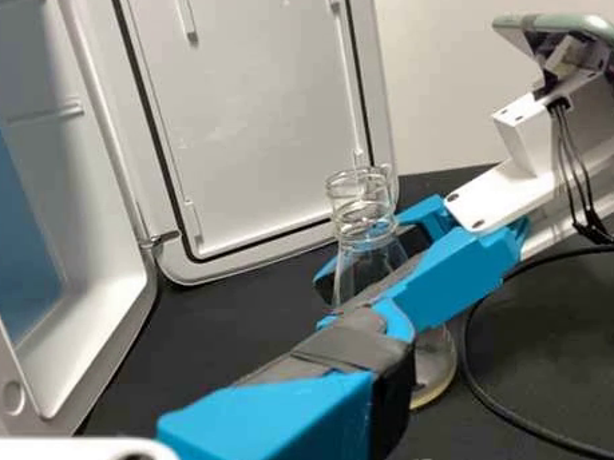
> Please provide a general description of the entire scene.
Two gripper fingers with blue parts and dark grey pads are positioned around a clear glass flask on a black surface. A white appliance or container with its door open stands to the left and behind. A white mechanical part with a device mounted on top and black cables is visible on the right.
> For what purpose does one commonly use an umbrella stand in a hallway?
One uses it to hold umbrellas upright and to catch the water that drips from them.
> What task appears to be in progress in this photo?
A glass vessel appears to be being handled with grippers beside an open white appliance.
> Which one is closer to the lens, point (435, 94) or point (344, 211), in this image?
point (344, 211)
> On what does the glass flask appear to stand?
On the black surface
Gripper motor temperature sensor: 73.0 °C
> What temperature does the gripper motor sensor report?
The gripper motor sensor reports a temperature of 73.0 °C.
> I'd like the distance from the camera to the flask at (361, 222). Measure in cm. Just the number.
31.7
